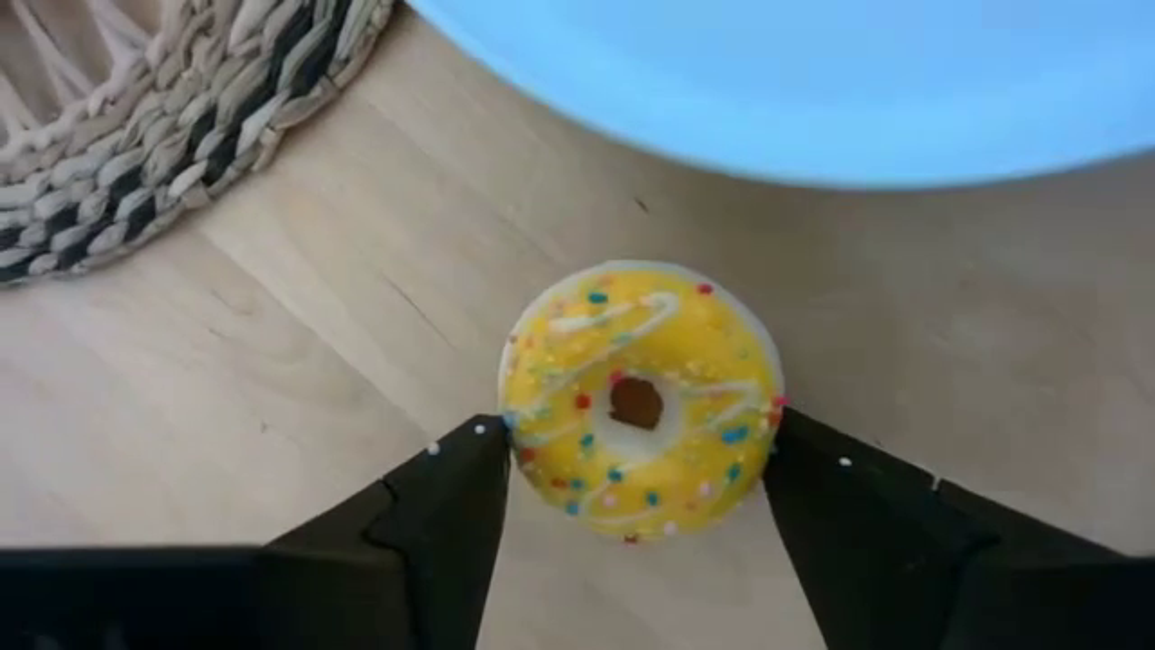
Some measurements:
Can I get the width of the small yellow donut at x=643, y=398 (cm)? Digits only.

4.5

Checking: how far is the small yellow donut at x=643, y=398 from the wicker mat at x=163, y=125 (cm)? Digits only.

10.7

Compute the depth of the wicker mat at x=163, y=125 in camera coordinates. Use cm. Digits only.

11.4

